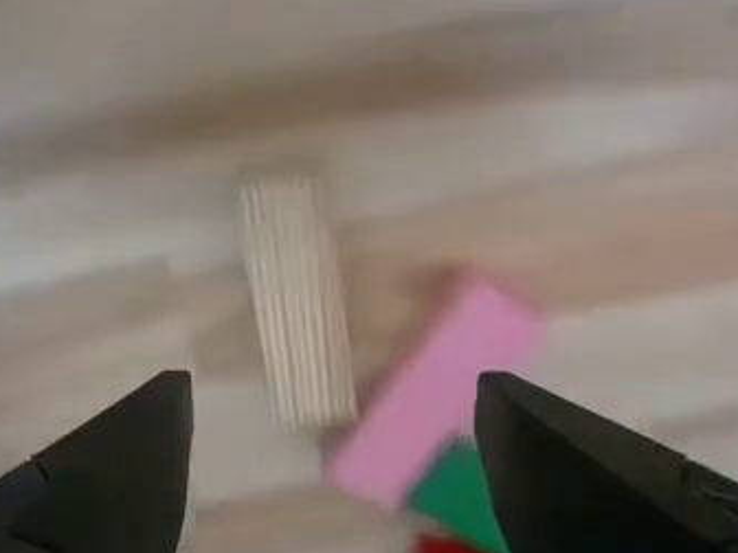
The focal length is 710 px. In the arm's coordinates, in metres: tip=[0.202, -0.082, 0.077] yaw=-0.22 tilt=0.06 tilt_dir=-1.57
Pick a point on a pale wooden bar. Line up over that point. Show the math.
Pale wooden bar: pixel (295, 301)
Where the gripper would land: (306, 212)
Offset right in the picture ≈ -0.002 m
Offset up in the picture ≈ -0.026 m
Picture right, in the arm's axes = (cos(yaw), sin(yaw)) = (cos(-0.22), sin(-0.22)) = (0.976, -0.218)
Picture up, in the arm's axes = (-sin(yaw), cos(yaw)) = (0.218, 0.976)
Move = offset right × picture right + offset up × picture up = -0.002 × (0.976, -0.218) + (-0.026) × (0.218, 0.976) = (-0.008, -0.025) m
Goal = tip + move = (0.202, -0.082) + (-0.008, -0.025) = (0.194, -0.107) m
Length of the move = √((-0.008)² + (-0.025)²) = 0.026 m
Already lined up (within 0.02 m)? 0.026 ≥ 0.02, so no
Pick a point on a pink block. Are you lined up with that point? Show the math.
Pink block: pixel (435, 389)
Where the gripper would land: (306, 212)
Offset right in the picture ≈ 0.038 m
Offset up in the picture ≈ -0.053 m
Picture right, in the arm's axes = (cos(yaw), sin(yaw)) = (cos(-0.22), sin(-0.22)) = (0.976, -0.218)
Picture up, in the arm's axes = (-sin(yaw), cos(yaw)) = (0.218, 0.976)
Move = offset right × picture right + offset up × picture up = 0.038 × (0.976, -0.218) + (-0.053) × (0.218, 0.976) = (0.026, -0.060) m
Goal = tip + move = (0.202, -0.082) + (0.026, -0.060) = (0.228, -0.142) m
Length of the move = √(0.026² + (-0.060)²) = 0.065 m
Lined up (within 0.02 m)? 0.065 ≥ 0.02, so no
